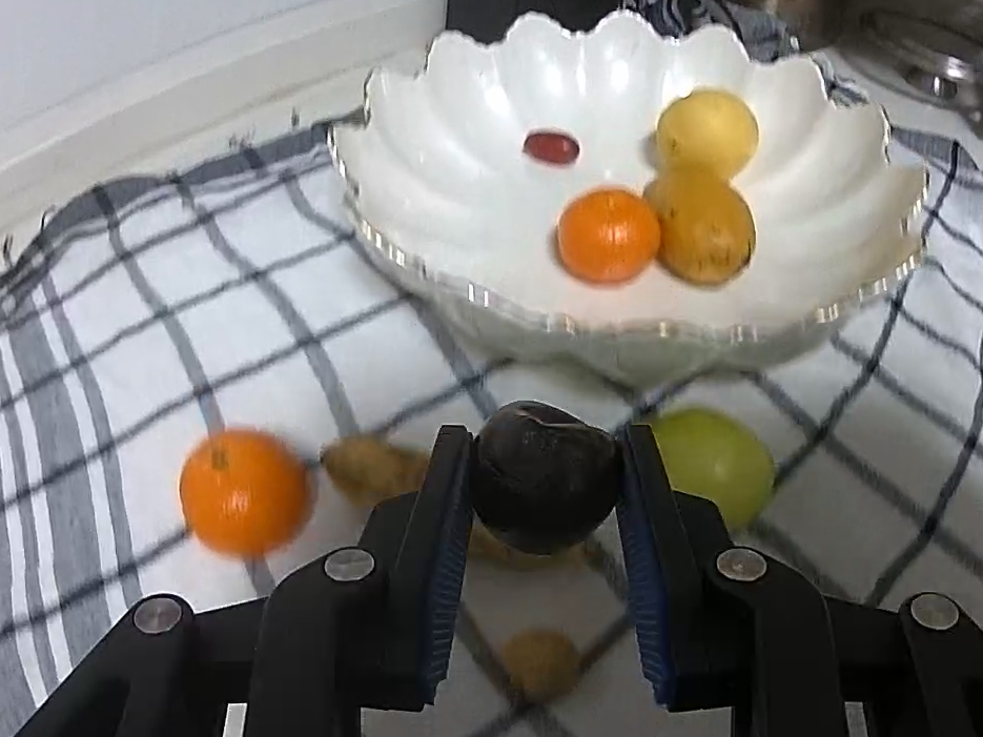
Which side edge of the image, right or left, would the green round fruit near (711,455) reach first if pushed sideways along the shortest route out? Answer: right
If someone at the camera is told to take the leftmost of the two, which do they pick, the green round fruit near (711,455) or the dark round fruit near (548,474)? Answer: the dark round fruit
